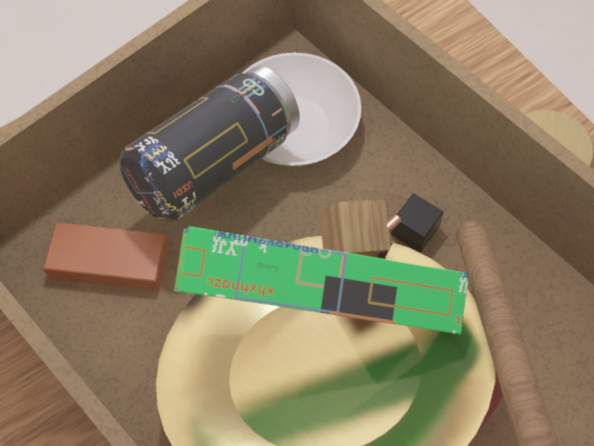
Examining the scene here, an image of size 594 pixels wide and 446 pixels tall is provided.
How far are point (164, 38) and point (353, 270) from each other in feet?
0.91

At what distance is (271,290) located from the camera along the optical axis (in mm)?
604

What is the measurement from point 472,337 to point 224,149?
0.24m

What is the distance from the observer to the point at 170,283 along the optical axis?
769 mm

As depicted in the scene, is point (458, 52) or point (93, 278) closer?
point (93, 278)

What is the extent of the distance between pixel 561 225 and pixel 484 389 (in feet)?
0.62

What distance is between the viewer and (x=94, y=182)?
2.675 feet

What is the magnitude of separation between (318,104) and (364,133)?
52 mm

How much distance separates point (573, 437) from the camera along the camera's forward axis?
70.4 centimetres

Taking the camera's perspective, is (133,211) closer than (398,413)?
No

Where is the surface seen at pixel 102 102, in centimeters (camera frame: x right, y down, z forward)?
(-16.5, -10.2, 75.2)

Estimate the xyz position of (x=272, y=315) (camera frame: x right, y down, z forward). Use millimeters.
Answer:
(-20, 74, 711)

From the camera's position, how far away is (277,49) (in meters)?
0.88

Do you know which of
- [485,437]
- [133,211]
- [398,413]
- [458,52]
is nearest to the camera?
[398,413]

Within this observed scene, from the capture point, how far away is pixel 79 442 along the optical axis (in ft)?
2.33

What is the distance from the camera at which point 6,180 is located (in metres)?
0.73

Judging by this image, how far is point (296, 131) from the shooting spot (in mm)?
833

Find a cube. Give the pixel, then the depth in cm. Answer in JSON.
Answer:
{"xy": [418, 222], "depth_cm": 75.7}
